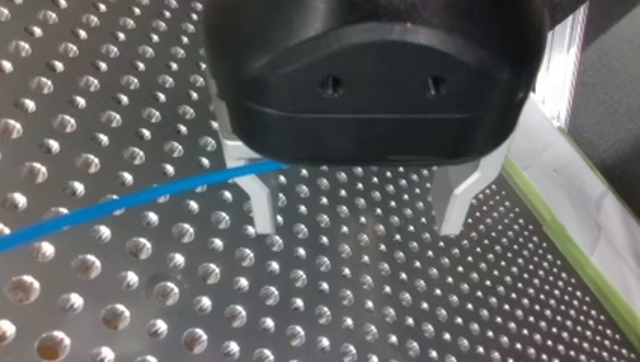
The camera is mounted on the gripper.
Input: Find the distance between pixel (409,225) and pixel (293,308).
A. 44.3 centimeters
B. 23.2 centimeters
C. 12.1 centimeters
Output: C
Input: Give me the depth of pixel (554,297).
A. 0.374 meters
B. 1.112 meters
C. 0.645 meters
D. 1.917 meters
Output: A
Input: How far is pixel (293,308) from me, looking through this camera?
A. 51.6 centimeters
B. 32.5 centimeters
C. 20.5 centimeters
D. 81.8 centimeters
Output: C
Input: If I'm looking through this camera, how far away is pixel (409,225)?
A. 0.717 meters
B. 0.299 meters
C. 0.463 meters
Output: B
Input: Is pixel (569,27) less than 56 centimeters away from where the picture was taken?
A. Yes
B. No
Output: B
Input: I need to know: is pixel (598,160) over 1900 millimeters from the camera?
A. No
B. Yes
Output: A
